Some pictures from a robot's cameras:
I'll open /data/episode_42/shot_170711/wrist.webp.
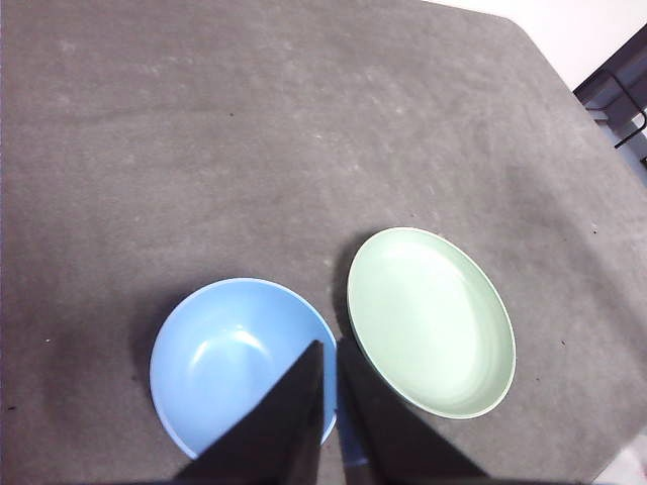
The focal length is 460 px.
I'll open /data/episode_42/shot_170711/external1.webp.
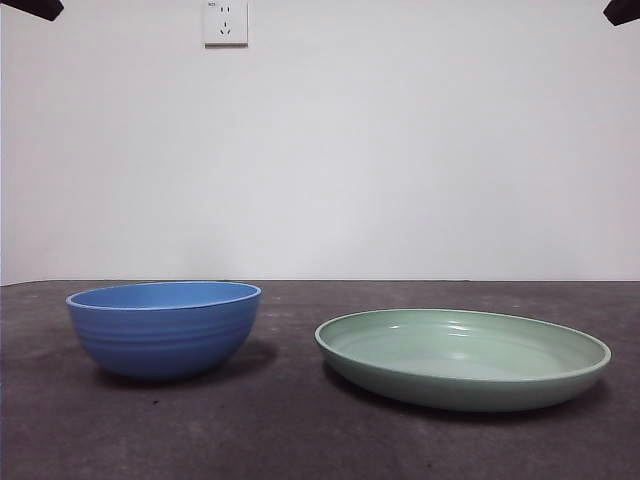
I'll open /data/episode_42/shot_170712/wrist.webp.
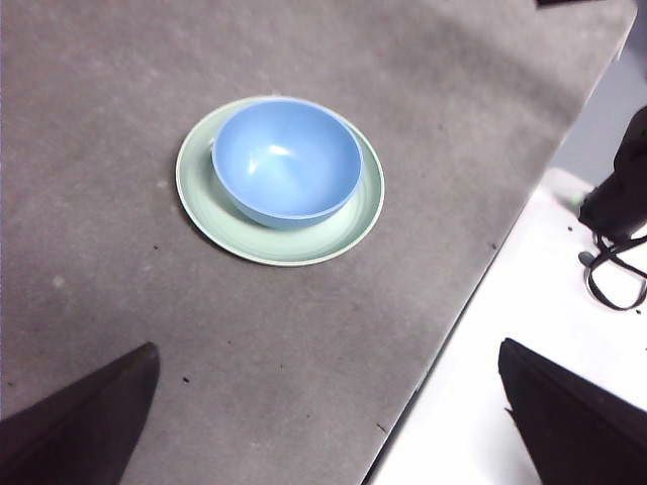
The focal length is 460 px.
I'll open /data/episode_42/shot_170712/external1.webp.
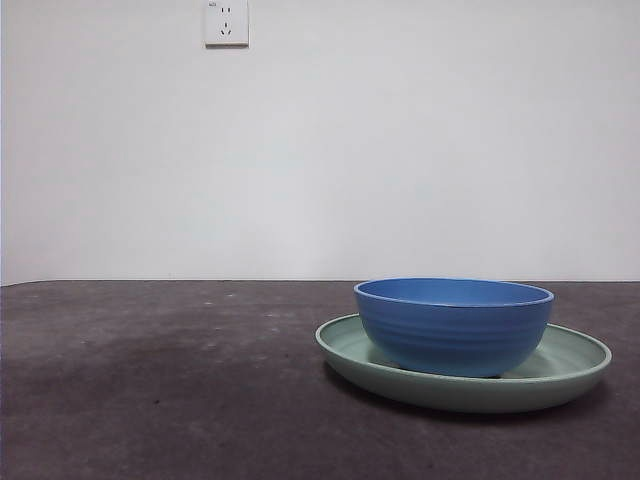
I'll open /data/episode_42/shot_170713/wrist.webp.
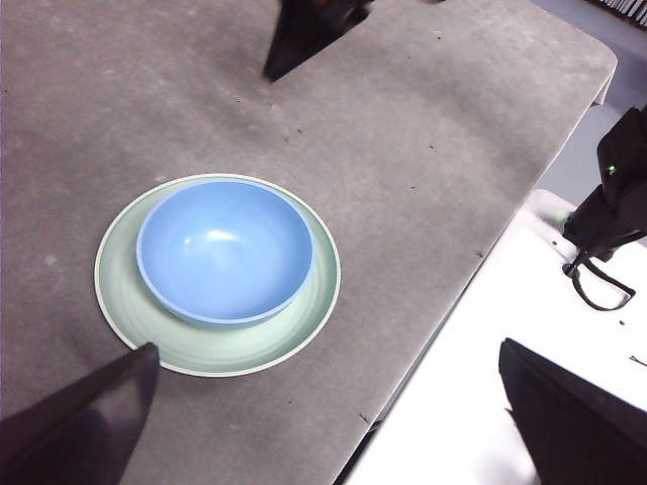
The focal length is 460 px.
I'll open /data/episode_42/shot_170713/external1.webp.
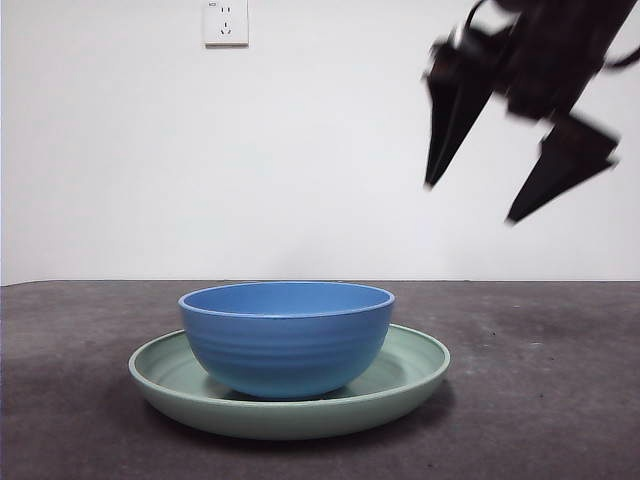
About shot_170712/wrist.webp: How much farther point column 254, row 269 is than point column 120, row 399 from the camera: 0.310 m.
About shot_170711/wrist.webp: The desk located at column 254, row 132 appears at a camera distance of 0.510 m.
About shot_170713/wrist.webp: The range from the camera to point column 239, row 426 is 0.343 m.
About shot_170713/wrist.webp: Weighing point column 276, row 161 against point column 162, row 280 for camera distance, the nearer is point column 162, row 280.
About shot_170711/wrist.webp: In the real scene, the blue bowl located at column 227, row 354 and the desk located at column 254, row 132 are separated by 0.256 m, point to point.
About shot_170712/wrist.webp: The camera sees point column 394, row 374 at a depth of 0.390 m.
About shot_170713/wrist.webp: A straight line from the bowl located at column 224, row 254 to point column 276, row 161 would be 0.137 m long.
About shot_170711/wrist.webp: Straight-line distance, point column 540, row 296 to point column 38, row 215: 0.554 m.
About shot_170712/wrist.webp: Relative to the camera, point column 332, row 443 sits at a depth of 0.355 m.
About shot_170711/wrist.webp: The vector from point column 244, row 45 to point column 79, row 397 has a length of 0.446 m.
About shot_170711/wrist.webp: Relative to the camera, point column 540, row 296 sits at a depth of 0.591 m.
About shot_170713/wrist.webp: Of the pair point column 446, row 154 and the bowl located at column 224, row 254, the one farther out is point column 446, row 154.
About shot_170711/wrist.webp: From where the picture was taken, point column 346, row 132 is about 0.583 m away.
